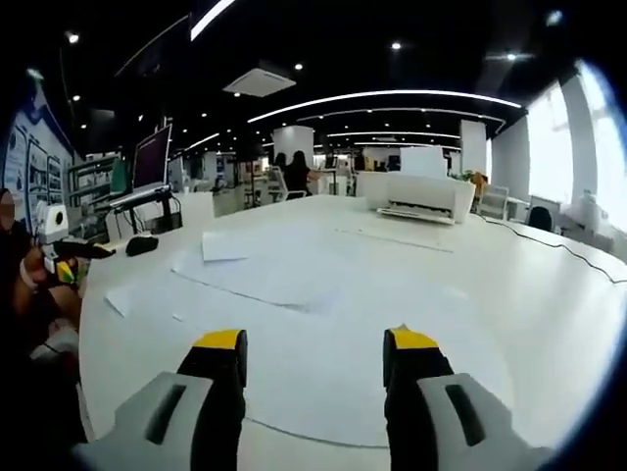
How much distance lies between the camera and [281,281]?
11.43 inches

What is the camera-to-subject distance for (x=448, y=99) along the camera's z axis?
3.188 meters

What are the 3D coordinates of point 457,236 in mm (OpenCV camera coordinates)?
(382, -3, 457)

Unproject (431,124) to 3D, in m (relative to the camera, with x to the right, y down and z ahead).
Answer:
(3.355, -3.261, 4.532)

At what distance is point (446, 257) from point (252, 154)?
5.001 metres

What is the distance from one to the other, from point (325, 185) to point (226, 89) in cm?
260.0

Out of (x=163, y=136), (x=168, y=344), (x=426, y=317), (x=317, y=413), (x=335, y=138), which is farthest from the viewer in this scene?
(x=335, y=138)

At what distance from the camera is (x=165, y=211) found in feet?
2.448

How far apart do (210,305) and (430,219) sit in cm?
63.2

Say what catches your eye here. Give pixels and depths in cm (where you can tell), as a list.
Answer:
- mouse (140, 245): 38.5 cm
- table (528, 294)
- printer (421, 195): 65.1 cm

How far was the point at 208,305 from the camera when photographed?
225 mm

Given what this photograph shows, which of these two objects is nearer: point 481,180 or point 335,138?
point 481,180

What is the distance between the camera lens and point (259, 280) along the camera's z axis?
0.291 m

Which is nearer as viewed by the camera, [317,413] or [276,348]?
[317,413]

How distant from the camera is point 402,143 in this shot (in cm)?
503.3

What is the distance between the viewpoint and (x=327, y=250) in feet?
1.297

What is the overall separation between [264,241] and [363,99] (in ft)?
16.948

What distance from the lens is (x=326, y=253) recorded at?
383mm
